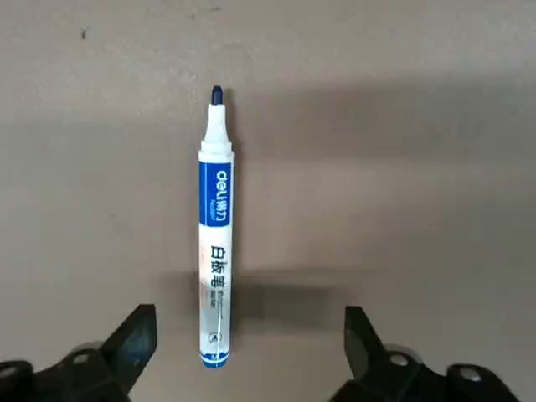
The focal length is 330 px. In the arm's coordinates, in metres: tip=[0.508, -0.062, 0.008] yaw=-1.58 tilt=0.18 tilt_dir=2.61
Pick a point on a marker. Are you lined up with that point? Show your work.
Marker: pixel (213, 234)
Going straight down, the gripper lands at: (255, 300)
Error right in the image ≈ -0.015 m
Error up in the image ≈ 0.040 m
Image right, in the arm's axes = (cos(yaw), sin(yaw)) = (cos(-1.58), sin(-1.58)) = (-0.009, -1.000)
Image up, in the arm's axes = (-sin(yaw), cos(yaw)) = (1.000, -0.009)
Move = error right × image right + error up × image up = -0.015 × (-0.009, -1.000) + 0.040 × (1.000, -0.009) = (0.040, 0.015) m
Goal = tip + move = (0.508, -0.062) + (0.040, 0.015) = (0.548, -0.047) m
Distance to move = √(0.040² + 0.015²) = 0.043 m
Lined up (within 0.02 m)? 0.043 ≥ 0.02, so no
